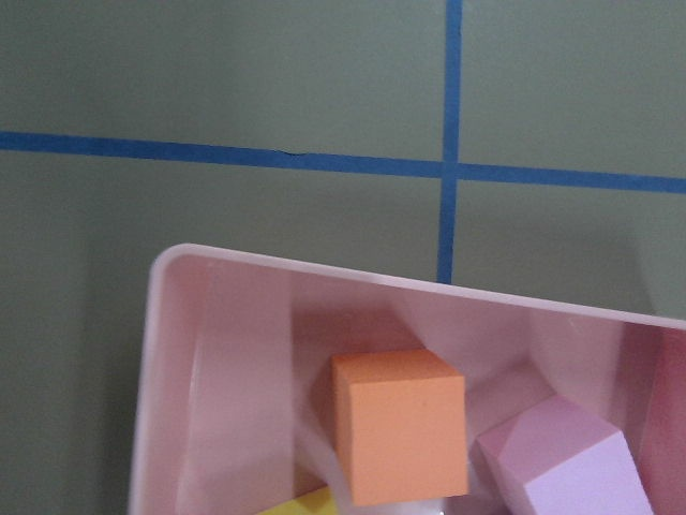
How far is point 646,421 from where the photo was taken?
33.8 cm

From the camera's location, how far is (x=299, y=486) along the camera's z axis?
309 millimetres

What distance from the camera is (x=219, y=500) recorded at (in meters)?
0.30

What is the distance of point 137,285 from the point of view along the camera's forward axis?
287 mm

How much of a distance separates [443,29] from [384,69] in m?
0.04

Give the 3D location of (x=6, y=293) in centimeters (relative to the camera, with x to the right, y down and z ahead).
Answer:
(-18.8, 1.9, 27.8)

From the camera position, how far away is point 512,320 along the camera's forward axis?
318mm

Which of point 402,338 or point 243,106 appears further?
point 402,338

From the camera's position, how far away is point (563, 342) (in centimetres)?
32.4

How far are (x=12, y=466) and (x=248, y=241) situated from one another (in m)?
0.19

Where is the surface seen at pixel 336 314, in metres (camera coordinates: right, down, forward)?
(-0.004, 0.034, 0.303)

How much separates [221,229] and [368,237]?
0.09m

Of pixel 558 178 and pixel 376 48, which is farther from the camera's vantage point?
pixel 558 178

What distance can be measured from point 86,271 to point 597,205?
0.32 metres

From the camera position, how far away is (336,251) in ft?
0.99

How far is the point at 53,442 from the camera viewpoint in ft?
0.94

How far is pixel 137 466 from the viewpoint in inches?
7.84

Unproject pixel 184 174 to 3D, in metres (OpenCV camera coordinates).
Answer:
(-0.091, -0.049, 0.286)

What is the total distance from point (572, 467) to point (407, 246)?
15.1 cm

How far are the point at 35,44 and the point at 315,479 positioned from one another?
0.30 m
